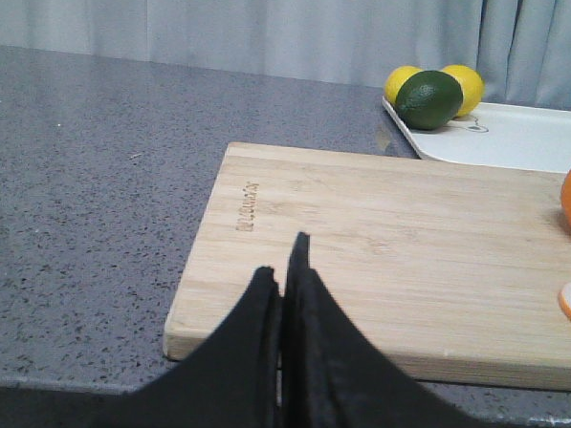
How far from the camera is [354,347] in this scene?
0.083 metres

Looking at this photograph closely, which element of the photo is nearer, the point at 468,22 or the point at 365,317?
the point at 365,317

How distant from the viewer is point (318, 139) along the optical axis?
489 millimetres

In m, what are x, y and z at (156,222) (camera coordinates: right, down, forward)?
(-0.083, 0.005, 0.305)

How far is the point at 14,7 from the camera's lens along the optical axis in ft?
2.346

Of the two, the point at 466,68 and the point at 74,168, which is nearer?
the point at 74,168

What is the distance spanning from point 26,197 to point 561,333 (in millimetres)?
324

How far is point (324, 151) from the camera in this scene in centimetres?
40.7

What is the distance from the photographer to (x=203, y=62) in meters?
0.747

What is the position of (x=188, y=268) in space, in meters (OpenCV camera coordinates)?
(-0.048, 0.027, 0.236)

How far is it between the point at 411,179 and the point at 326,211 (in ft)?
0.334

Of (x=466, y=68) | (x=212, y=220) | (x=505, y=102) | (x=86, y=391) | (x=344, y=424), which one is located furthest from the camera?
(x=505, y=102)

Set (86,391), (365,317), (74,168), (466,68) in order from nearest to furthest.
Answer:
(86,391), (365,317), (74,168), (466,68)

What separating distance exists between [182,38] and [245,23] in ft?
0.334

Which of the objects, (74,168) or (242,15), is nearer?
(74,168)

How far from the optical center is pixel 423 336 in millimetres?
210

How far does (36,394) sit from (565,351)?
8.78 inches

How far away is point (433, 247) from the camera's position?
27.9 centimetres

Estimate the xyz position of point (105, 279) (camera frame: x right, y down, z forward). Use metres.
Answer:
(-0.094, 0.034, 0.249)

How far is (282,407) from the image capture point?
107 mm

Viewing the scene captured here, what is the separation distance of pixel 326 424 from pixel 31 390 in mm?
166

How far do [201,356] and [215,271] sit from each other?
159mm

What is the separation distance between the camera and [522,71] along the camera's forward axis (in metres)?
0.747
